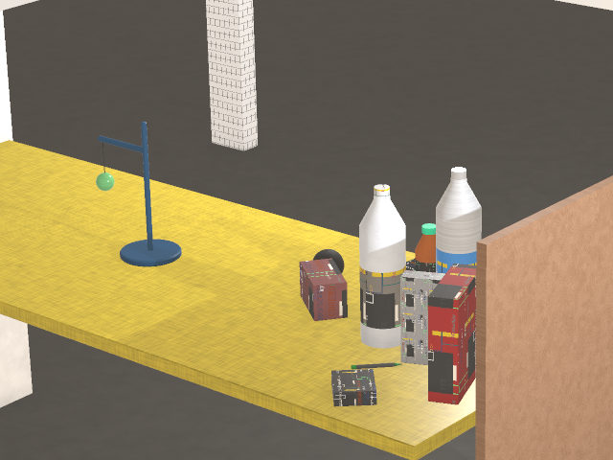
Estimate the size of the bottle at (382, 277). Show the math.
Real size ≈ 31.7 cm
Edges: (382, 184), (382, 347)
Apparent size = 347 - 184 = 163 px
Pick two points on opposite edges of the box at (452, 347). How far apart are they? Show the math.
Real size ≈ 25.6 cm
Edges: (452, 264), (452, 403)
Apparent size = 403 - 264 = 139 px
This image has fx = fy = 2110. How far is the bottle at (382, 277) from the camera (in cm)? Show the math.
Distance = focal length × real size / apparent size = 2110 × 31.7 / 163 = 410.3 cm
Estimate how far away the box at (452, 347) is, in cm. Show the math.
Distance = focal length × real size / apparent size = 2110 × 25.6 / 139 = 388.6 cm
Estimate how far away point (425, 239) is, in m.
4.15
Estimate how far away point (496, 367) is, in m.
3.48
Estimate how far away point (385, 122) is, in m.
7.60
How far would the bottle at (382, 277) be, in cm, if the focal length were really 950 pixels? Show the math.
Distance = focal length × real size / apparent size = 950 × 31.7 / 163 = 184.8 cm
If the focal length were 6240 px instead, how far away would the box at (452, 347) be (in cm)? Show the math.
Distance = focal length × real size / apparent size = 6240 × 25.6 / 139 = 1149.2 cm
